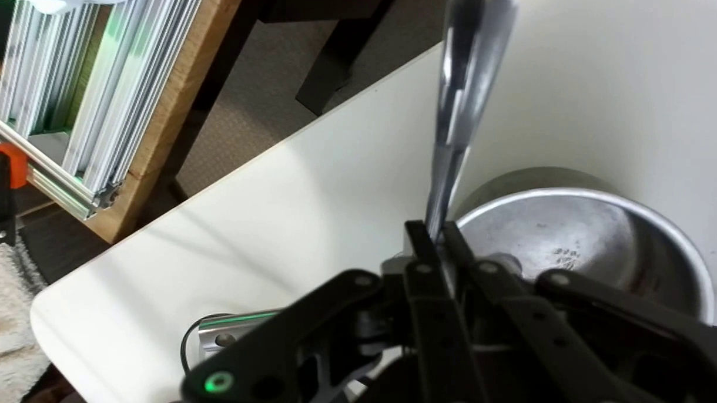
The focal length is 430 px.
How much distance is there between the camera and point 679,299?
24.9 centimetres

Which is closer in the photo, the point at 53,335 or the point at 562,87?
the point at 562,87

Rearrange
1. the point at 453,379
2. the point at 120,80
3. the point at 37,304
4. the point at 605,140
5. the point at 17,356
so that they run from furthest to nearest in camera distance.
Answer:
the point at 17,356 > the point at 37,304 > the point at 120,80 > the point at 605,140 > the point at 453,379

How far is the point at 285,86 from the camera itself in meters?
1.124

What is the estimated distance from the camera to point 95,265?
1.521 ft

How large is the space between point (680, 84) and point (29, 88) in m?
0.508

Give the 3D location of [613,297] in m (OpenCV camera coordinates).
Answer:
(0.066, 0.025, 0.113)

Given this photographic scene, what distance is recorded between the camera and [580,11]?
0.260m

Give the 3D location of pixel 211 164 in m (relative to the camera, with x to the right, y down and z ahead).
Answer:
(-0.437, -0.111, 1.278)

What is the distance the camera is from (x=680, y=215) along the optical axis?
291 millimetres

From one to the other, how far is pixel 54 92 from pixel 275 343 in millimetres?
419

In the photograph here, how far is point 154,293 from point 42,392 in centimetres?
84.9

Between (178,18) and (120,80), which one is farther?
(120,80)

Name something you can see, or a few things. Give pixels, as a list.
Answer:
- shiny silver spoon (466, 90)

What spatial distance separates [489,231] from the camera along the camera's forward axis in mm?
326

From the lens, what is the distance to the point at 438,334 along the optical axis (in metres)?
0.092

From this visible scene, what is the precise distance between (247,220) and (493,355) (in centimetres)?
32.0

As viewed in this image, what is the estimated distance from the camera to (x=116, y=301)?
480mm
